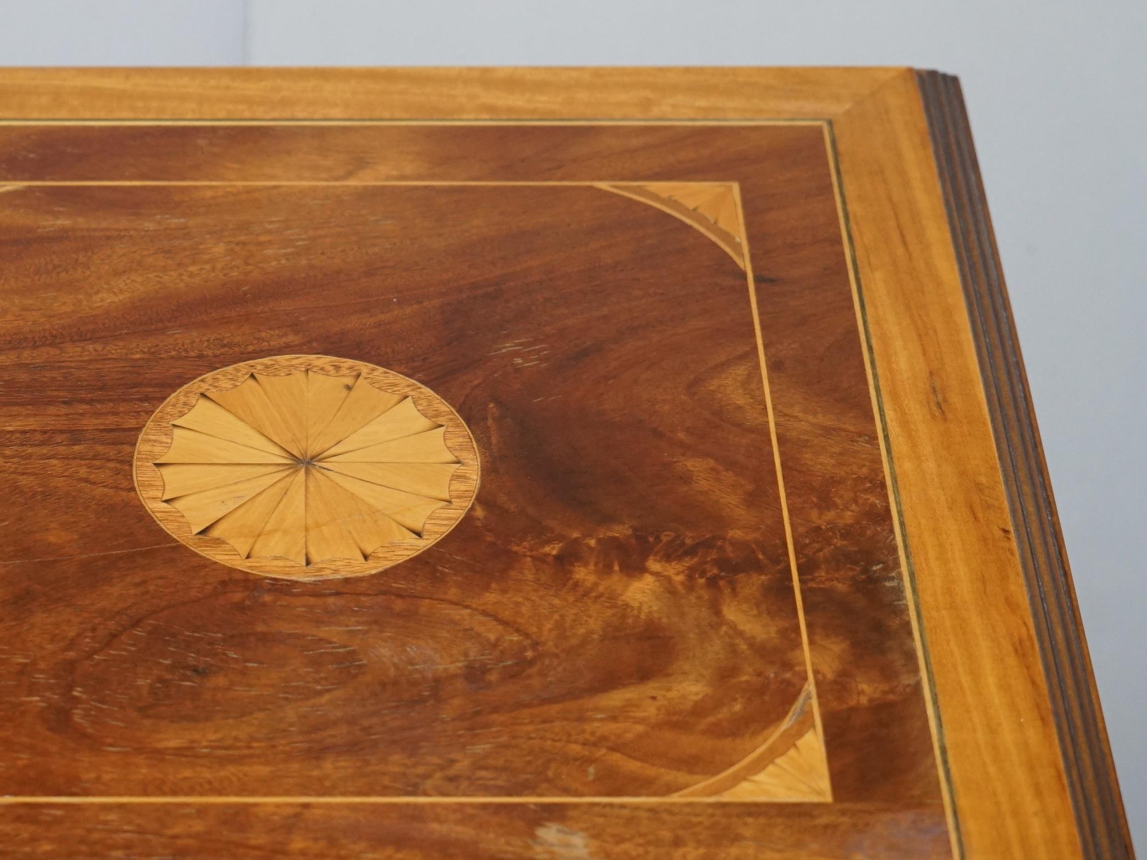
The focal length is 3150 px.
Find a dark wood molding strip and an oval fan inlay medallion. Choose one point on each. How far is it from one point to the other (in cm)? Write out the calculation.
Dark wood molding strip: at (1050, 572), depth ~ 98.1 cm
Oval fan inlay medallion: at (305, 467), depth ~ 101.6 cm
Gap across the image ~ 23.5 cm
Depth gap = 101.6 - 98.1 = 3.5 cm
Straight-line distance = sqrt(gap across the image**2 + depth gap**2) = sqrt(23.5**2 + 3.5**2) = 23.8 cm
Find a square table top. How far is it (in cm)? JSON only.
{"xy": [318, 598], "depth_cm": 98.0}
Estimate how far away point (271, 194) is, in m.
1.088
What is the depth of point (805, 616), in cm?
97.3
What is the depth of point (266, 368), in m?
1.039
